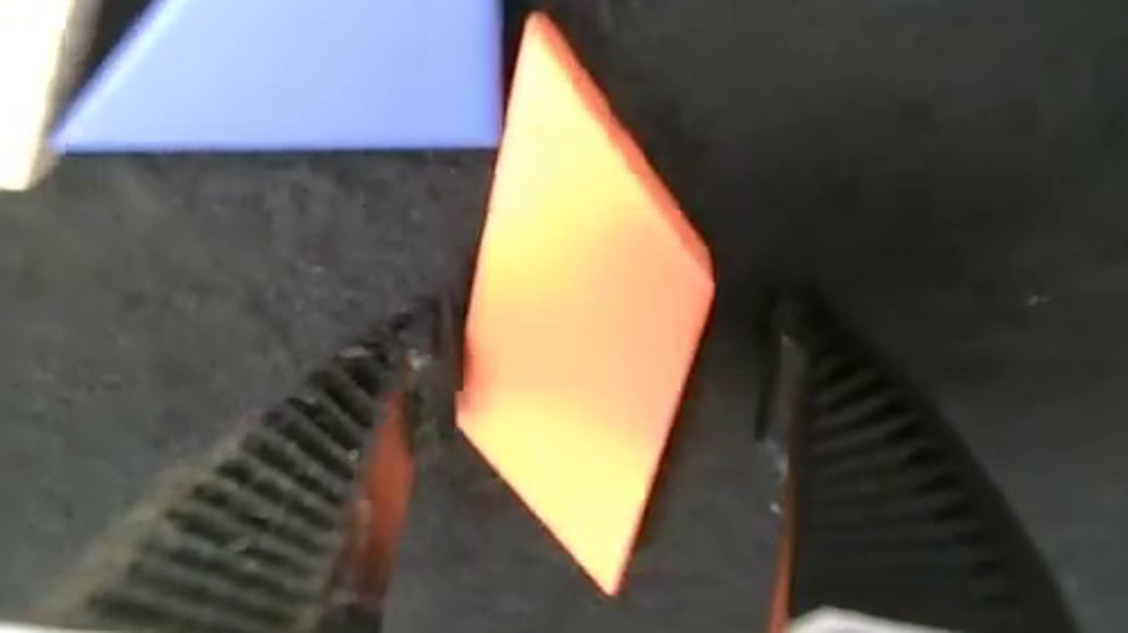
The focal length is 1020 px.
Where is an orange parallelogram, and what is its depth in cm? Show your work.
Location: (593, 267)
Endpoints: (475, 284), (701, 328)
Apparent span = sqrt((701 - 475)**2 + (328 - 284)**2) = 230 px
Real span ~ 2.6 cm
Depth = focal length * real span / apparent span = 1020 * 2.6 / 230 = 11.5 cm
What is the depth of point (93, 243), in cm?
12.0
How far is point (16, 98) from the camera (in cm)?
10.4
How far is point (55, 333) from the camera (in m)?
0.125
